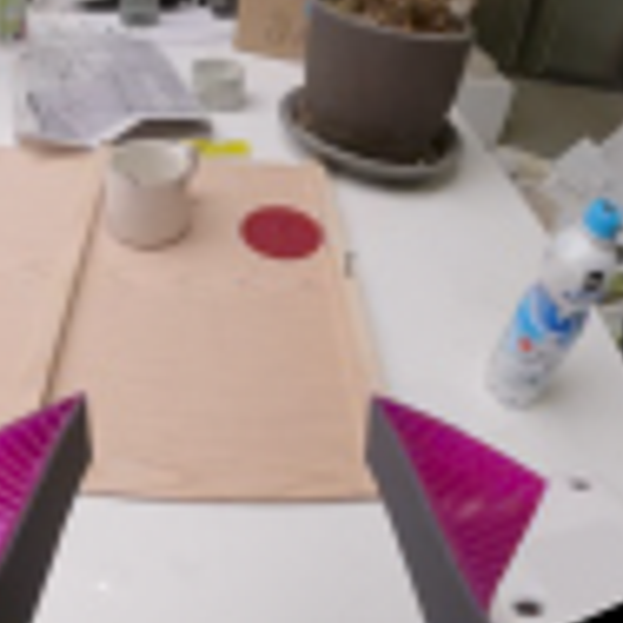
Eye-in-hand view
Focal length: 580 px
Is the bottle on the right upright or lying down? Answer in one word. Upright
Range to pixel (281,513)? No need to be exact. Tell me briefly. 16 inches, roughly.
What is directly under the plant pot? The plant pot is standing on a round saucer.
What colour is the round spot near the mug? The round spot is dark red.
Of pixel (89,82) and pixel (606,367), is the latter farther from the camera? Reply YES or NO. NO
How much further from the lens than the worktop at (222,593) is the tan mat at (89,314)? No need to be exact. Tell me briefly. It's 6 inches farther away.
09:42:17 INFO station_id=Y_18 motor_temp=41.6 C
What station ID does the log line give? The station ID in the log line is Y_18.
